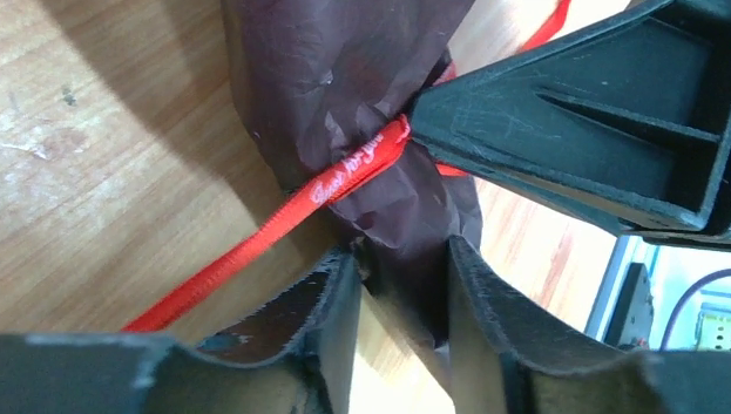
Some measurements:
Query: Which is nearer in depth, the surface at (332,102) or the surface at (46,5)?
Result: The surface at (46,5).
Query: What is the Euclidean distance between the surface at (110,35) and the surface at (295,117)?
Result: 39mm.
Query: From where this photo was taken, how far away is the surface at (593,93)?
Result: 134mm.
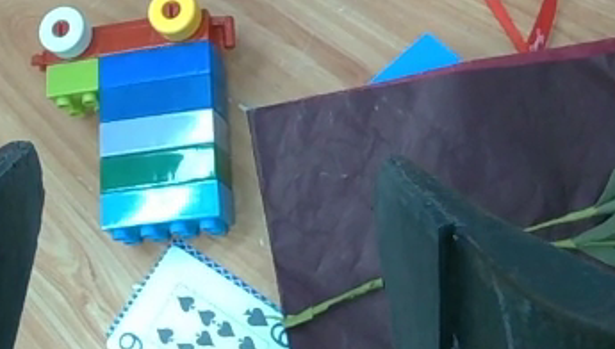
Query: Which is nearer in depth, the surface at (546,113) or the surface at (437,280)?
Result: The surface at (437,280).
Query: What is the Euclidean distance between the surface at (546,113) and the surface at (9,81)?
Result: 321mm.
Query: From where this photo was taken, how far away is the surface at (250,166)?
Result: 426mm.
